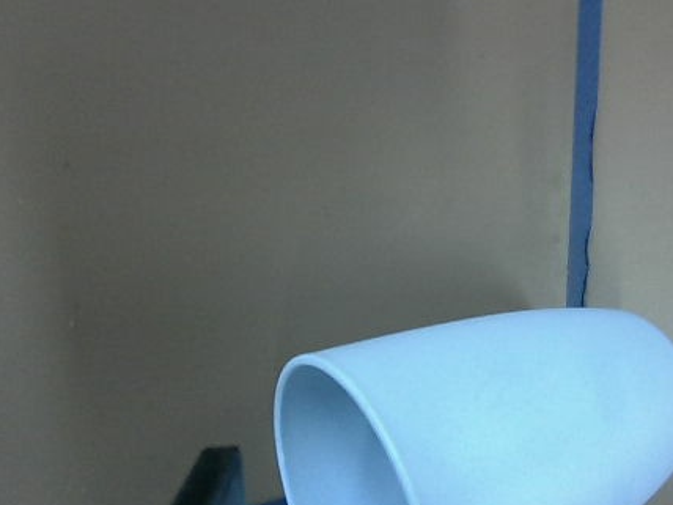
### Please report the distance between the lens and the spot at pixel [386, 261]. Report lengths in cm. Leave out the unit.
21.9

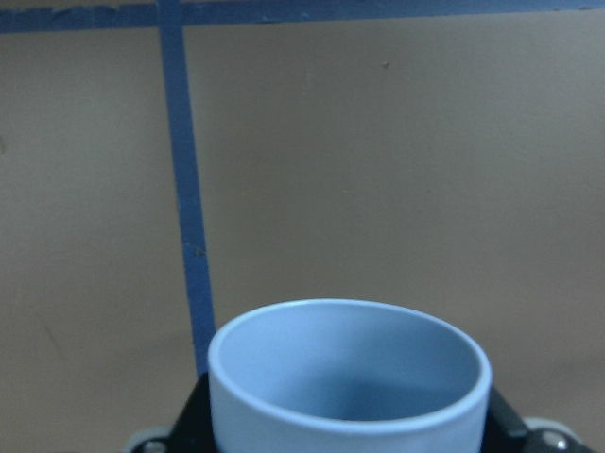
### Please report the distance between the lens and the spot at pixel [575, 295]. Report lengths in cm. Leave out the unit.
21.1

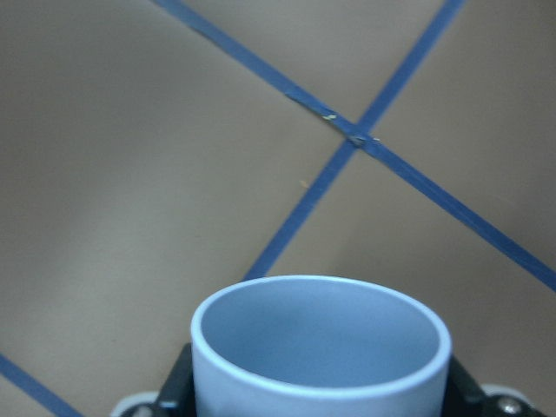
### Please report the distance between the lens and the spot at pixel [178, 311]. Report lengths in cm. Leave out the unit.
24.7

